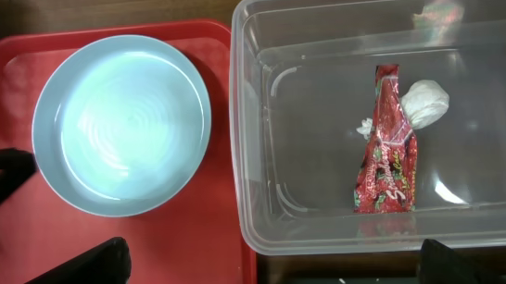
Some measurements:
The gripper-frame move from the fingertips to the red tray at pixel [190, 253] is 8.2cm to the left, 15.0cm down and 15.0cm forward.
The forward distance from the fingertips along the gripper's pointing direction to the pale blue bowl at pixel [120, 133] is 21.7cm.
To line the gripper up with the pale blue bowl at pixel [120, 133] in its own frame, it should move 16.1cm to the left and 5.1cm down.
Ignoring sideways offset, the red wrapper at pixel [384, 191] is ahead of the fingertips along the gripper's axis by 15.7cm.
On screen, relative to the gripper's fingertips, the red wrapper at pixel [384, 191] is higher.
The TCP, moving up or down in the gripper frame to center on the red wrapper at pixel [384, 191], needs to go 8.2cm down.
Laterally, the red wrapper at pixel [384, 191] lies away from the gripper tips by 9.9cm to the right.
